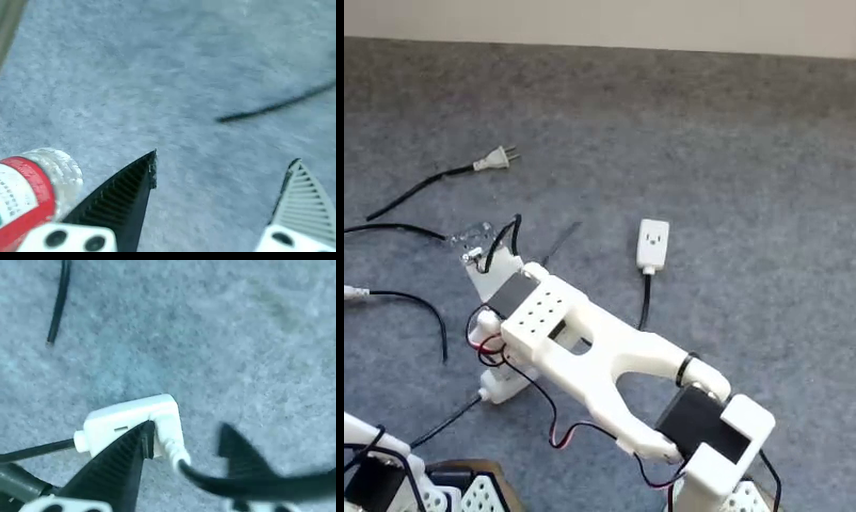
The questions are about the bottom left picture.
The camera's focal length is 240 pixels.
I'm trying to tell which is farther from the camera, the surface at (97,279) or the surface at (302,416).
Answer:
From the camera's viewpoint, the farther of the surface at (97,279) and the surface at (302,416) is the surface at (302,416).
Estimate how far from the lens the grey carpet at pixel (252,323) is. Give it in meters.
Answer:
The image puts the grey carpet at pixel (252,323) at a depth of 0.120 m.
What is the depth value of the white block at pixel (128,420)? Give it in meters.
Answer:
The estimated depth of the white block at pixel (128,420) from the camera is 0.123 m.
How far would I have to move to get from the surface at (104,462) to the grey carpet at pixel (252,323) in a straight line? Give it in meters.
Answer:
A straight line from the surface at (104,462) to the grey carpet at pixel (252,323) would be 0.095 m long.
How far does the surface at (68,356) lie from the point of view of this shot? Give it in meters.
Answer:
The depth at the surface at (68,356) is 0.131 m.
